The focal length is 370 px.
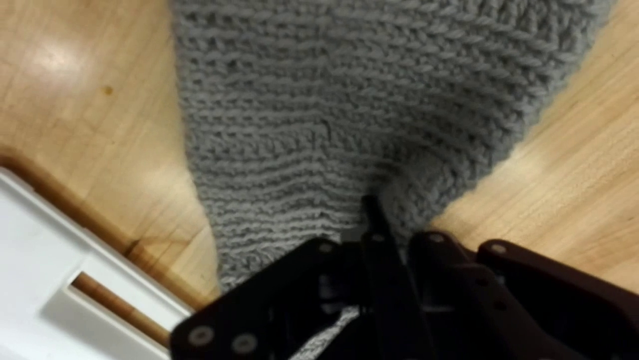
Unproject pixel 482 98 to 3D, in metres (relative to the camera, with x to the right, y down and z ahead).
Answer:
(0.059, -0.030, 0.132)

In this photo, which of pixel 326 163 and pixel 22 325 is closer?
pixel 326 163

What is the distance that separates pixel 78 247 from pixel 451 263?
0.554 feet

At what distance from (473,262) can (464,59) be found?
0.230ft

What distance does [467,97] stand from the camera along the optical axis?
0.134m

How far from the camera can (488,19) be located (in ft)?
0.405

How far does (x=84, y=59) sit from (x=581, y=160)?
0.218 meters

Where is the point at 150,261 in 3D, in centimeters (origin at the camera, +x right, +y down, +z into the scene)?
(-9.3, 4.4, 20.0)

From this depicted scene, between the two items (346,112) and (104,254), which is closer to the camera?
(346,112)

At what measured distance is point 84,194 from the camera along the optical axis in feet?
0.586

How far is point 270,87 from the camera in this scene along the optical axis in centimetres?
14.1

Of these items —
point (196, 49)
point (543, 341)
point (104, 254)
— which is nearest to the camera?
point (543, 341)

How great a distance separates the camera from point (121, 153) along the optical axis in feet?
0.548

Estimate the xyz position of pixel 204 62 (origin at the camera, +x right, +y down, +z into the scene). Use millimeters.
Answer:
(-42, -43, 134)

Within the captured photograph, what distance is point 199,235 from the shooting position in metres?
0.192

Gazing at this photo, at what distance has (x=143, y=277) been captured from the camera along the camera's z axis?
0.191 m

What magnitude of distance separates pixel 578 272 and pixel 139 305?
0.648 feet

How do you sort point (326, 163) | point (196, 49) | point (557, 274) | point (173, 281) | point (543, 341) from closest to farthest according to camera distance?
1. point (543, 341)
2. point (557, 274)
3. point (196, 49)
4. point (326, 163)
5. point (173, 281)

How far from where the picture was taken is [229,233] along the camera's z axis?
0.171 meters

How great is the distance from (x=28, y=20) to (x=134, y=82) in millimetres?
41

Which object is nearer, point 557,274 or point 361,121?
point 557,274

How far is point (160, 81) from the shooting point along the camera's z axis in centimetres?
15.1
